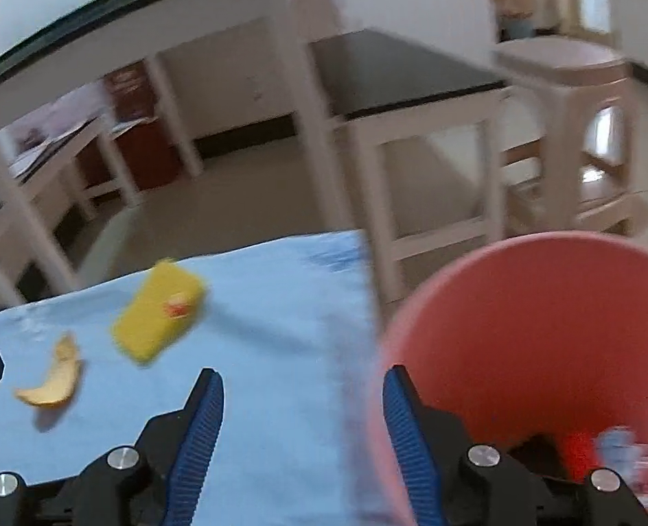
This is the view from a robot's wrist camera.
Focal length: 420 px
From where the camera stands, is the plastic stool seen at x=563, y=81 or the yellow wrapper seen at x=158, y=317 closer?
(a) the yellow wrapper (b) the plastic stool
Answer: a
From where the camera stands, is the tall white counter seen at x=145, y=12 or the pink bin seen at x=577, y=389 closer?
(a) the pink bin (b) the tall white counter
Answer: a
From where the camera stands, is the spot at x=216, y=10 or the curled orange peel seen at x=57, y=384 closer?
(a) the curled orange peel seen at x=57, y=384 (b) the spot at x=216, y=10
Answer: a
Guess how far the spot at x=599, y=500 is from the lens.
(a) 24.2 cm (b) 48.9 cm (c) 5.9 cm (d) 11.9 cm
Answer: c
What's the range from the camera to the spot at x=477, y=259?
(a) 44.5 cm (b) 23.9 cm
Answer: b
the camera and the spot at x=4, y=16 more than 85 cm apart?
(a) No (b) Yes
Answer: b
